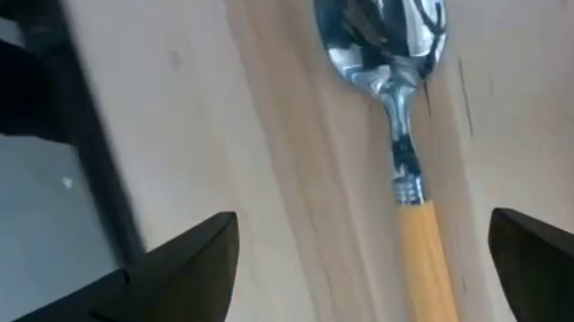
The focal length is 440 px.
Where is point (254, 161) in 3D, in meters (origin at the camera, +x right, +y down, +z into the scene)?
(-0.012, 0.000, 0.174)

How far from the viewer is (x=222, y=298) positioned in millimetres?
96

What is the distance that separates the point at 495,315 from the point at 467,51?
0.321 feet

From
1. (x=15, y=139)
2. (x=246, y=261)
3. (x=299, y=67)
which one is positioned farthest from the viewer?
(x=15, y=139)

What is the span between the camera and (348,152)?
6.31 inches

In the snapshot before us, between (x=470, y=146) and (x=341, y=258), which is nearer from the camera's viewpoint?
(x=470, y=146)

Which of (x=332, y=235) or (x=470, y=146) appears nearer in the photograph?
(x=470, y=146)

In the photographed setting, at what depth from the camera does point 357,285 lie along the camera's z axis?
0.563 ft

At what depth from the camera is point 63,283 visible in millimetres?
227

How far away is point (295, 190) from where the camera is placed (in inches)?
6.75

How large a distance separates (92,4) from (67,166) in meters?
0.07

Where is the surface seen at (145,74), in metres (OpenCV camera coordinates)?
(-0.057, -0.035, 0.183)

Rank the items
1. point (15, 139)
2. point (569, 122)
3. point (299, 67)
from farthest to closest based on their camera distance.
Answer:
1. point (15, 139)
2. point (299, 67)
3. point (569, 122)

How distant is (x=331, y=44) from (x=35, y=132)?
0.15m

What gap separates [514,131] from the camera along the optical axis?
13.8 centimetres

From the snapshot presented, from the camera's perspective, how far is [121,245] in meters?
0.21

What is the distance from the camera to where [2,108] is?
21.1 cm

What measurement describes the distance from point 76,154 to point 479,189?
171mm

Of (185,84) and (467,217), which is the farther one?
(185,84)

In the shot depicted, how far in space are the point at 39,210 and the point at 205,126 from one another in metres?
0.10

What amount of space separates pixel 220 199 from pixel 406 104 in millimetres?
86

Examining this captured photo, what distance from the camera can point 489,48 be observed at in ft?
0.44

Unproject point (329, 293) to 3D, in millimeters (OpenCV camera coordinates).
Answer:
(18, 54, 177)
